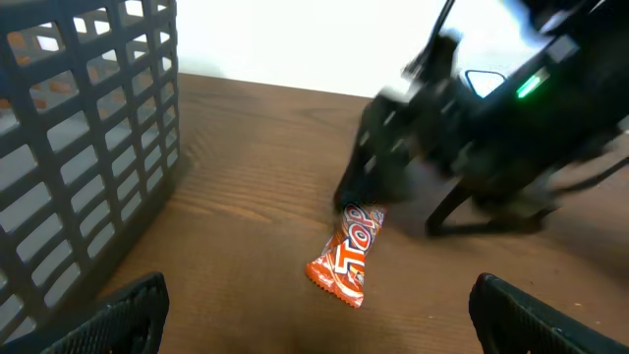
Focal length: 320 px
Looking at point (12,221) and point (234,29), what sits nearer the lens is point (12,221).
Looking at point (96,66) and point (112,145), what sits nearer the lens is point (96,66).
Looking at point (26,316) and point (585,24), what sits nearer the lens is point (585,24).
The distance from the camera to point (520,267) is 313 millimeters.
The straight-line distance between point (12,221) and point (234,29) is 486 millimeters.
